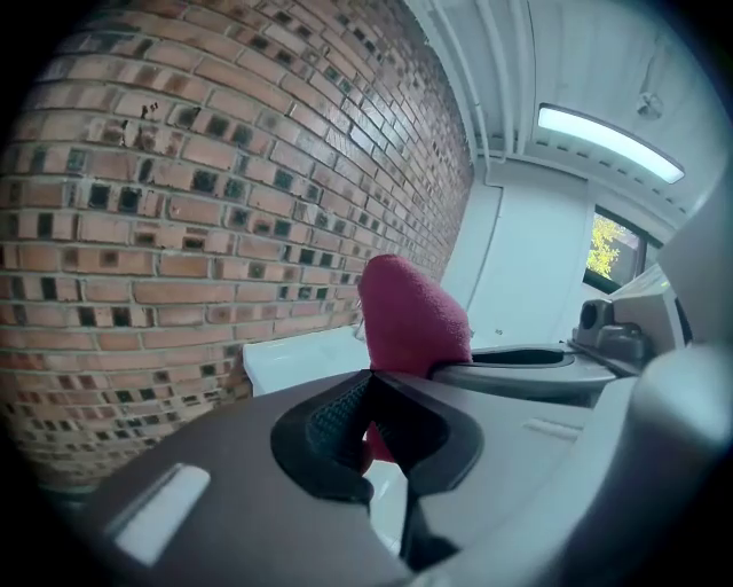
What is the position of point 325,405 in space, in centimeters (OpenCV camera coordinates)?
(-1.9, 5.0, 6.7)

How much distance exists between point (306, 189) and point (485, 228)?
1855mm

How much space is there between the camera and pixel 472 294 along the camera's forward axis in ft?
5.436

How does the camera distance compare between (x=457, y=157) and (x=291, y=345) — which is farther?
(x=457, y=157)

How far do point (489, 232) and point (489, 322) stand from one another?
941 mm

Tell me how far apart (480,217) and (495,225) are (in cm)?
18.3

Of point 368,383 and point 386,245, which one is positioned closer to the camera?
point 368,383

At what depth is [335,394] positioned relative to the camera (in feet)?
0.250

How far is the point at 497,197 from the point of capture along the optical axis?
1453mm

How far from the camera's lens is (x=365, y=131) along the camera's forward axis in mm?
444

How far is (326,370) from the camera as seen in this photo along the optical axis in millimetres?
546

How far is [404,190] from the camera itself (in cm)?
72.7

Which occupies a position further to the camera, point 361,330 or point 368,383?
point 361,330

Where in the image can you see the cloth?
[410, 322]

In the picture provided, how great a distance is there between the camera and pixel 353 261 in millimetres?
665

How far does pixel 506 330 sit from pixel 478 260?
774 mm

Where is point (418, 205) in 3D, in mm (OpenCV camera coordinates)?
(275, -467, 872)

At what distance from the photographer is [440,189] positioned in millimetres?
1003
